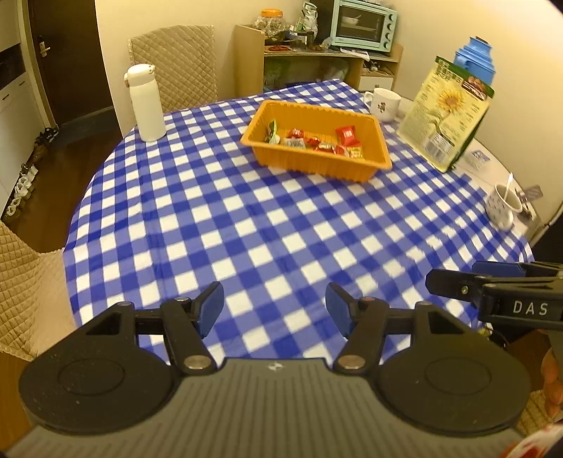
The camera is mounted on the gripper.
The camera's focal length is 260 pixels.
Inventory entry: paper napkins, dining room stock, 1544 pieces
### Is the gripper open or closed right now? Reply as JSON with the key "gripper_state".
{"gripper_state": "open"}

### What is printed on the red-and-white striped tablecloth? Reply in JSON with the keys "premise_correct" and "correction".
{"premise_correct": false, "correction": "The tablecloth is not red-and-white striped; it has a blue and white checkered pattern."}

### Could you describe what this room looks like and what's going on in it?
A table with a checkered cloth stands in a home, with a tray of small items, a white bottle, mugs and a bag with a flower picture on it. Patterned chairs sit around it, and a wooden cabinet with a small oven on top is behind. Dark gripper parts fill the bottom of the view, and part of a hand shows at the right edge.

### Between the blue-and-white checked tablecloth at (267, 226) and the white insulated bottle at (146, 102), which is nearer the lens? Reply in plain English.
In the depth comparison of the white insulated bottle at (146, 102) and the blue-and-white checked tablecloth at (267, 226), the closer one is the blue-and-white checked tablecloth.

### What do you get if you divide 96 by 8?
Dividing 96 by 8 gives 12.

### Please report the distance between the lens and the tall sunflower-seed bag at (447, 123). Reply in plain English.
The camera is separated from the tall sunflower-seed bag at (447, 123) by 50.8 cm.

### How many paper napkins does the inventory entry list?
1544 pieces

